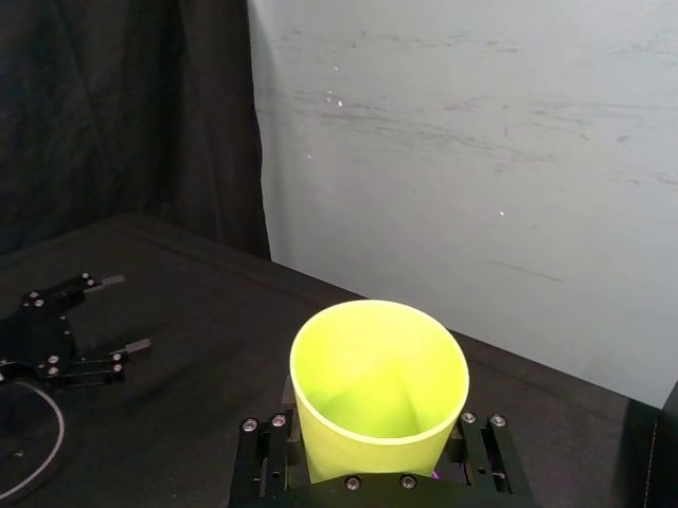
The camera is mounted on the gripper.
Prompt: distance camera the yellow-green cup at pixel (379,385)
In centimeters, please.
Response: 17.3 cm.

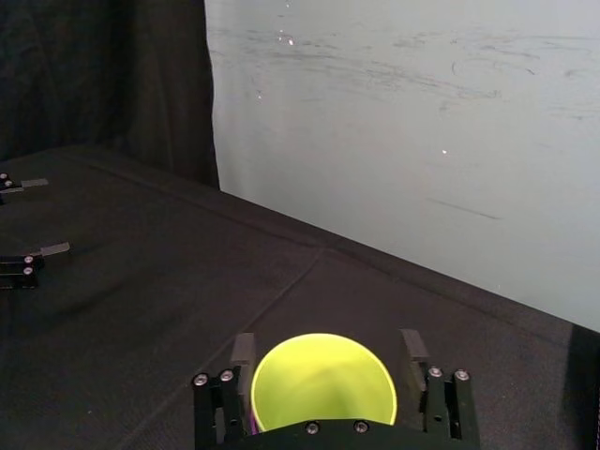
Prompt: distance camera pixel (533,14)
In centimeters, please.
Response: 46.3 cm.

